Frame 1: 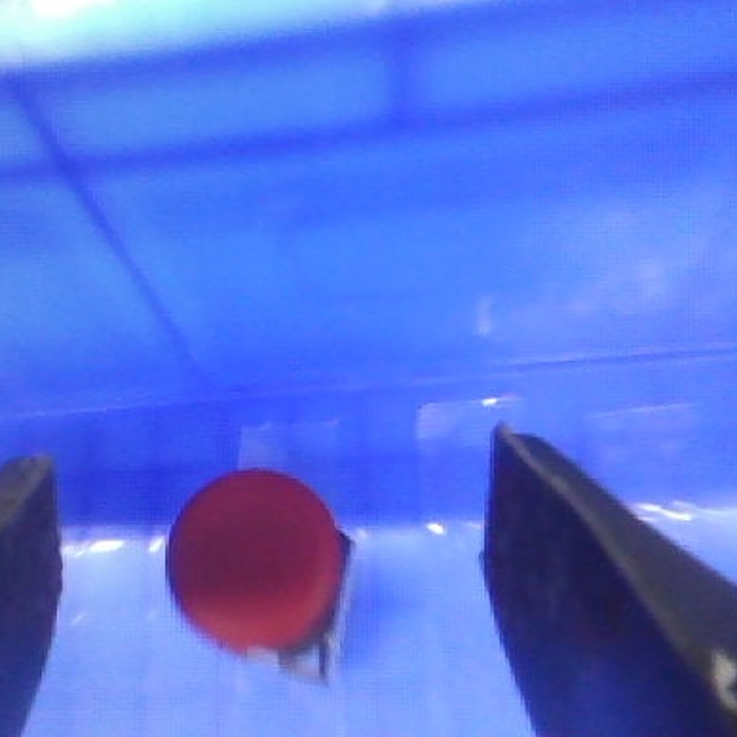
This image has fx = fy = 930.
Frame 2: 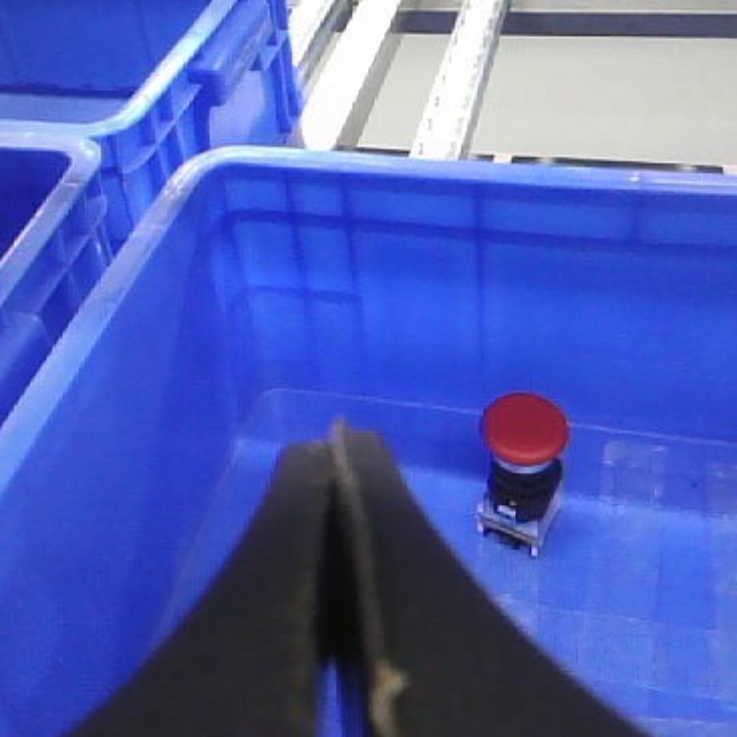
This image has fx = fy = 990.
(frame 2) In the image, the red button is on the right.
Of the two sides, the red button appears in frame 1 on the left.
